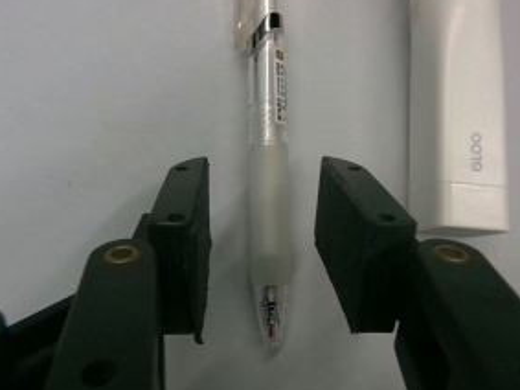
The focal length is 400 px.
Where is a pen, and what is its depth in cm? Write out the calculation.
Pixel: (260, 22)
Edges: (249, 168), (287, 166)
Apparent span = sqrt((287 - 249)^2 + (168 - 166)^2) = 38 px
True span: about 1.1 cm
Depth = focal length * true span / apparent span = 400 * 1.1 / 38 = 11.6 cm
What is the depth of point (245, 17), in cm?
12.8
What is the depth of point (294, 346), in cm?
10.8
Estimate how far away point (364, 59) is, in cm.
12.9
